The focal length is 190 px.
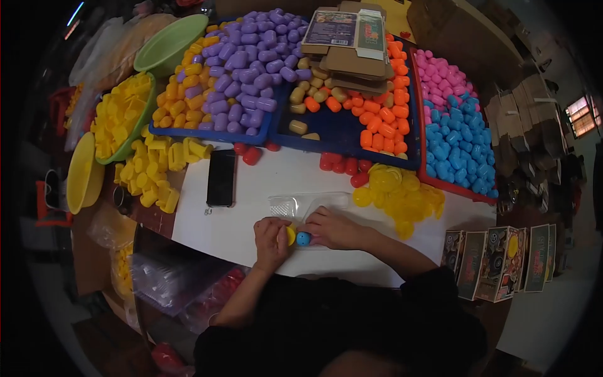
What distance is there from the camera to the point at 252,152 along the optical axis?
18.06 inches

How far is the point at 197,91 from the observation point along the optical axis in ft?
1.33

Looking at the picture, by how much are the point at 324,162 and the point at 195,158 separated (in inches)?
13.76

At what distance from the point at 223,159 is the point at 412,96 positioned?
557mm

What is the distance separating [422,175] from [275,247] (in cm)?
38.9

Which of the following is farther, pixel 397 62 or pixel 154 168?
pixel 397 62

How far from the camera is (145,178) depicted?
0.37 m

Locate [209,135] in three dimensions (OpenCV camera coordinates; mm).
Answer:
(-247, -123, 397)

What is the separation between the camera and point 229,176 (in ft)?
1.47

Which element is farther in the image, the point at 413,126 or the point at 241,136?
the point at 413,126

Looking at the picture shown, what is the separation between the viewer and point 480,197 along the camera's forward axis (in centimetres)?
42.7

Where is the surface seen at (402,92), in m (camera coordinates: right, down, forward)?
(0.235, -0.257, 0.434)

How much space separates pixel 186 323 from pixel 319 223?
0.99 metres

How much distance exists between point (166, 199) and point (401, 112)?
0.66 metres

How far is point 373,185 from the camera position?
1.502ft

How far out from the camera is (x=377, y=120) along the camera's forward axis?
48.3 centimetres

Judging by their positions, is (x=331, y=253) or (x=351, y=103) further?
(x=351, y=103)

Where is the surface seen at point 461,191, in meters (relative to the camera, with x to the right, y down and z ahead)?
(0.415, 0.010, 0.431)

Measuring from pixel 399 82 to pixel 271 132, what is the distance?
0.38 metres

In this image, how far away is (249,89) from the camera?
0.39 m

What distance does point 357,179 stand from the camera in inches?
18.20
